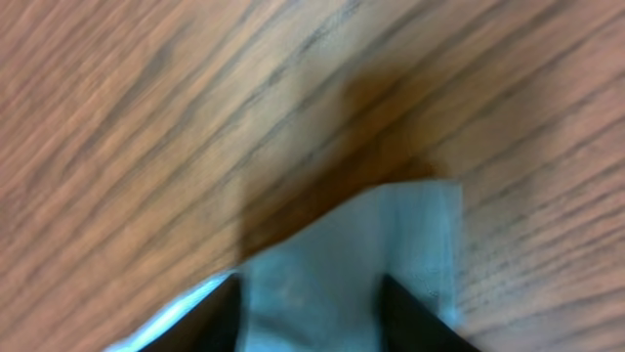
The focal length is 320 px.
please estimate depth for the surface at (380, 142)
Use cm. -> Depth: 8.9 centimetres.
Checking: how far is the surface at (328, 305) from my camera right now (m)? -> That's 0.096 metres.
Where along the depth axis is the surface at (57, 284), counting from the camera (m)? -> 0.122 metres.
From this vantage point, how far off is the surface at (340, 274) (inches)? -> 3.7 inches or so.
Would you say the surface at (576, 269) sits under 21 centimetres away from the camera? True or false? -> true
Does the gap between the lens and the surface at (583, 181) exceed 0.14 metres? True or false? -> false
